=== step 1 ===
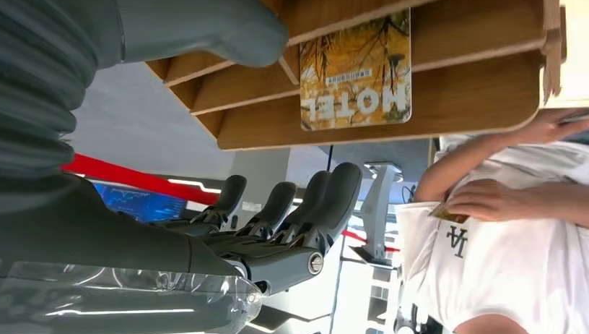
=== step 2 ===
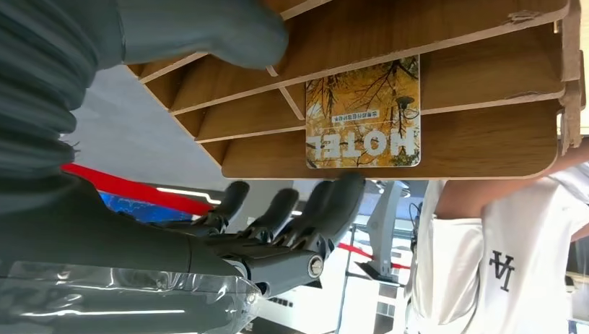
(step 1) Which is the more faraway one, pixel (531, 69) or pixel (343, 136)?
Pixel (343, 136)
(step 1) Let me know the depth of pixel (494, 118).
13.7 cm
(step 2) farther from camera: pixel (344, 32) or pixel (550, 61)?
Pixel (344, 32)
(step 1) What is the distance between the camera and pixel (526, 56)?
13.6 cm
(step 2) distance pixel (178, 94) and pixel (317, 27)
11.3 cm
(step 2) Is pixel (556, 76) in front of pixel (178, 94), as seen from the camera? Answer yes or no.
Yes
